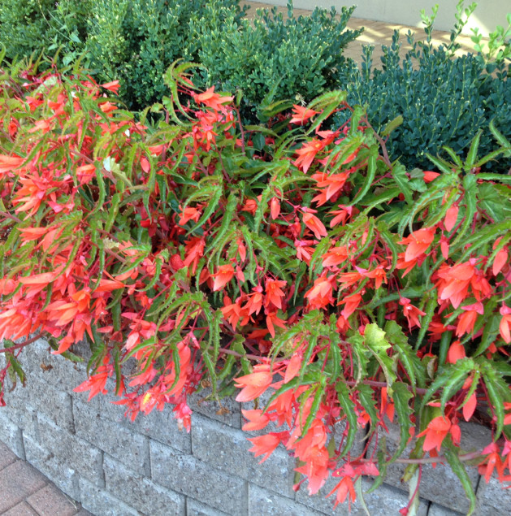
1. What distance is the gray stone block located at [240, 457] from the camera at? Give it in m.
1.91
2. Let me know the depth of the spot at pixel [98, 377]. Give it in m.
1.79
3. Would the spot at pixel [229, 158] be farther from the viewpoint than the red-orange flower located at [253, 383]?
yes
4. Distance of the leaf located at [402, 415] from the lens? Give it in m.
1.50
